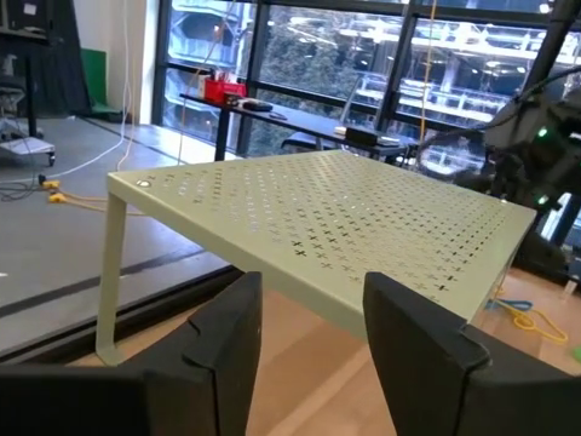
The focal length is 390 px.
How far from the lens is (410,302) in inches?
3.36

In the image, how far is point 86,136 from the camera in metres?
3.974

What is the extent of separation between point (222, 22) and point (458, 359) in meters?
4.744

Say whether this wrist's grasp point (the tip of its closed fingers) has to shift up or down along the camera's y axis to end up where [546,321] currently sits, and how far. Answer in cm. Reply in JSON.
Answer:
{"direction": "down", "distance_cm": 11.3}

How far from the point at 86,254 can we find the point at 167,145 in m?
2.345

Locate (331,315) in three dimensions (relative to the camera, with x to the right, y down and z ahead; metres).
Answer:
(0.017, 0.042, 0.169)

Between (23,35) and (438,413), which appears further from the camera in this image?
(23,35)

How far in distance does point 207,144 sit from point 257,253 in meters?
4.206

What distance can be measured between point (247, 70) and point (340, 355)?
13.744 ft

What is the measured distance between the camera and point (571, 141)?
46.4 cm

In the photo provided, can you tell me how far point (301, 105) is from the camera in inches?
152.74

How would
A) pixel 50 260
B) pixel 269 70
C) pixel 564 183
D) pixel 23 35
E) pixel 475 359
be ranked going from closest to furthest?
pixel 475 359, pixel 564 183, pixel 50 260, pixel 23 35, pixel 269 70

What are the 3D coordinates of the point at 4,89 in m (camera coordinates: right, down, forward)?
(-2.240, -1.008, 2.960)

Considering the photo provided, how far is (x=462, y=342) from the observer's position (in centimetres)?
6.8

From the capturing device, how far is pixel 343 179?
36.6 centimetres

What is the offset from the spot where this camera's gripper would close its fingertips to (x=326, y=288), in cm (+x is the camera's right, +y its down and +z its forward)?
(1.0, 1.1, 6.3)

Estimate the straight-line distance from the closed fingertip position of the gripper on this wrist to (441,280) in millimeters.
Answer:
119

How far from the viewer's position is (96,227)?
2377 millimetres

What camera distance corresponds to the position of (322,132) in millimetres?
2175

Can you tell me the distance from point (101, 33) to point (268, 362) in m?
5.000

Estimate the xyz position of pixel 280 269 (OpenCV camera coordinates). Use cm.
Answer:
(-0.5, 2.4, 18.2)

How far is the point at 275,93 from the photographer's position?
4.020 m

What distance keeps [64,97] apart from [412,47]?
11.602 feet

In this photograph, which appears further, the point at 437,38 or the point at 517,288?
the point at 437,38

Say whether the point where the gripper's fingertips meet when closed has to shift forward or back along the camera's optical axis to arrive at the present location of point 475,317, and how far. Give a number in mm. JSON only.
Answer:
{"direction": "forward", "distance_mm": 69}

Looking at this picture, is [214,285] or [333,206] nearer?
[333,206]

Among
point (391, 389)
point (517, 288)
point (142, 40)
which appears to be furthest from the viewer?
point (142, 40)
